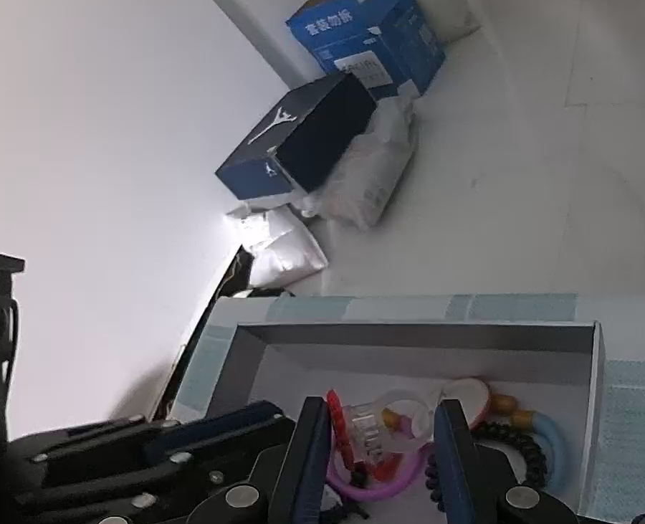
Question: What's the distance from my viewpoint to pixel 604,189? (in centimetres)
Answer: 68.1 cm.

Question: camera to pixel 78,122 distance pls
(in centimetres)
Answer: 84.4 cm.

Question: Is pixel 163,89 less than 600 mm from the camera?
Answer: No.

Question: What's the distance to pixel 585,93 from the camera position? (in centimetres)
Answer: 84.3 cm.

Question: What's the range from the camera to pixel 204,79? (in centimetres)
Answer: 104.3 cm.

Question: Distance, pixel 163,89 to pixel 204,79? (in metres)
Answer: 0.119 m.

